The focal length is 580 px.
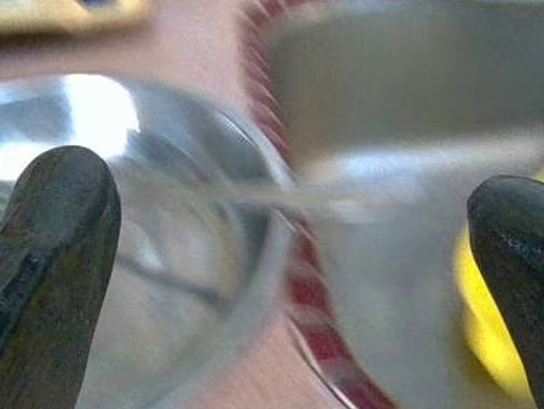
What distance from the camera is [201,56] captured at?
0.293 m

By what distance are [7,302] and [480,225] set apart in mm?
72

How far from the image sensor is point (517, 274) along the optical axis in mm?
87

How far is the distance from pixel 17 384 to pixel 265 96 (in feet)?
0.713

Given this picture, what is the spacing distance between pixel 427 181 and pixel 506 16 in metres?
0.129

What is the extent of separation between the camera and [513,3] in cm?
37.4

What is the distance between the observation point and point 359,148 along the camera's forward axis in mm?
424

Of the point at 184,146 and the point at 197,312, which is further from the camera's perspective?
the point at 184,146

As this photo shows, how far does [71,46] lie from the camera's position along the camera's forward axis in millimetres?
297

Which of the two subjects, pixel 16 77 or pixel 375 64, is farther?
pixel 375 64

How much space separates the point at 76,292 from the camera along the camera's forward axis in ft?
0.259

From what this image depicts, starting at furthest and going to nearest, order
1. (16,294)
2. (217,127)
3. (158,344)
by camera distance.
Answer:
(217,127) > (158,344) > (16,294)

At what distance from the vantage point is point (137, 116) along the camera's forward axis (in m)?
0.217

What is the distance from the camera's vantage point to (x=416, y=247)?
1.314 feet

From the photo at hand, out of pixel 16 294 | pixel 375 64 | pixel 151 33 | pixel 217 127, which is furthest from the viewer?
pixel 375 64

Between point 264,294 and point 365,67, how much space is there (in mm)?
250

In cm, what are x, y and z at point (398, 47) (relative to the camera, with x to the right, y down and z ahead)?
(8.5, -10.7, 38.6)

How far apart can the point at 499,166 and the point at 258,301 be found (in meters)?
0.327

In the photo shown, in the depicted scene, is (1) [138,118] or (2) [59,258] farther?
(1) [138,118]

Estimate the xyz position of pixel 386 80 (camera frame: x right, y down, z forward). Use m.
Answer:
(0.080, -0.087, 0.400)

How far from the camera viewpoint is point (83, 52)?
0.966 ft

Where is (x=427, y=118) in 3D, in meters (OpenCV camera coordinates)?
(0.117, -0.064, 0.429)
